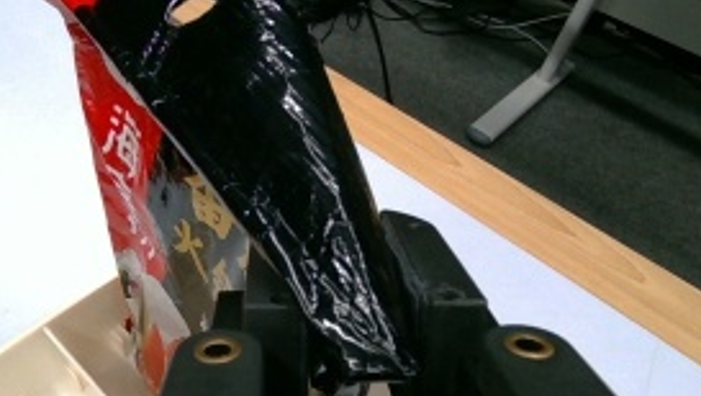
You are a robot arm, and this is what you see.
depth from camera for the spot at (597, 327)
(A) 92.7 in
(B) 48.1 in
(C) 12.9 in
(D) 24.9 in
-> (C) 12.9 in
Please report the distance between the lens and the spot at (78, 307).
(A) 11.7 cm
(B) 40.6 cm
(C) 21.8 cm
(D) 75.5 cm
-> (C) 21.8 cm
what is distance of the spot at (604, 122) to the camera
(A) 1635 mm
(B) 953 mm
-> (A) 1635 mm
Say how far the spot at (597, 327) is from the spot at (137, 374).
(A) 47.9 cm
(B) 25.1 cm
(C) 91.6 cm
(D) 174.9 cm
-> (B) 25.1 cm
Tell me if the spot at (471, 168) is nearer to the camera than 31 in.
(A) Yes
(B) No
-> (A) Yes
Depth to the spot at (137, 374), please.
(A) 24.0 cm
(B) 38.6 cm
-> (A) 24.0 cm
